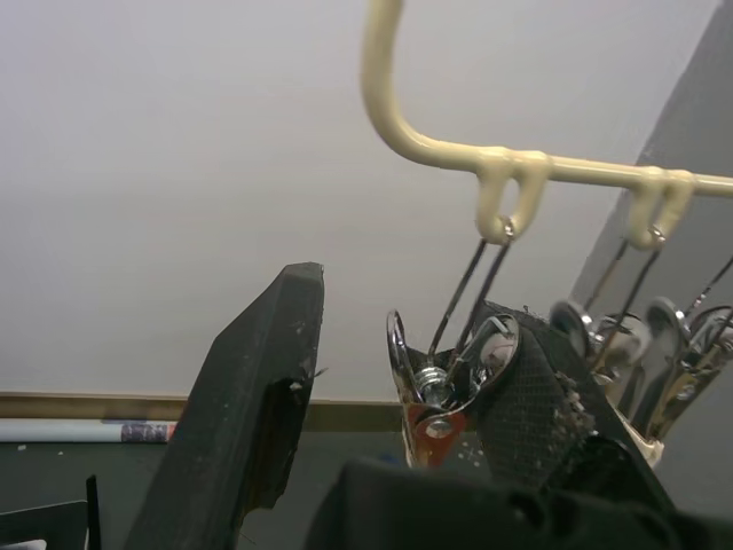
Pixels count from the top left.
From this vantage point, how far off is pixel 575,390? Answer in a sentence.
Looking through the camera, pixel 575,390 is about 6.8 cm away.
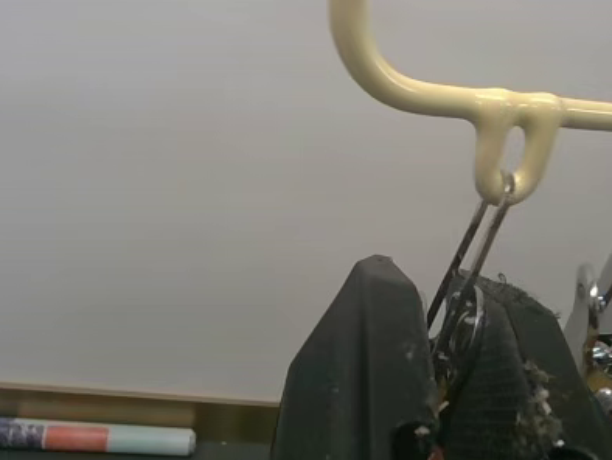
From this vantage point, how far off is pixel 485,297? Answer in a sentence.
Looking through the camera, pixel 485,297 is about 8.4 cm away.
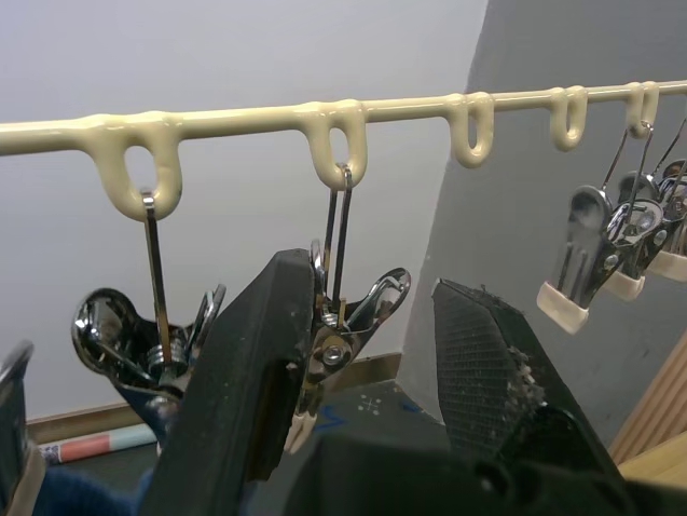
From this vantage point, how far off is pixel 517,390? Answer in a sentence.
Looking through the camera, pixel 517,390 is about 6.7 cm away.
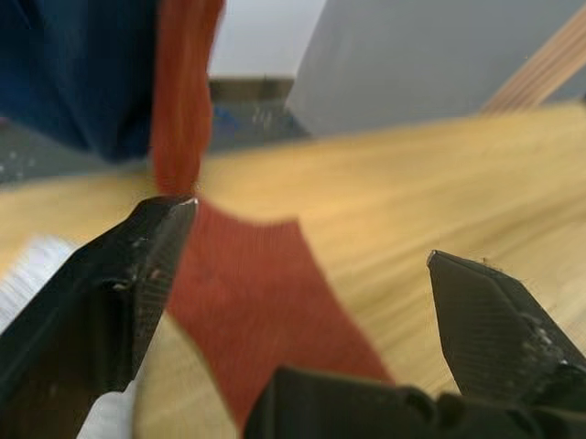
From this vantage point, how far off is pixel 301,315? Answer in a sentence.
Looking through the camera, pixel 301,315 is about 18.8 cm away.
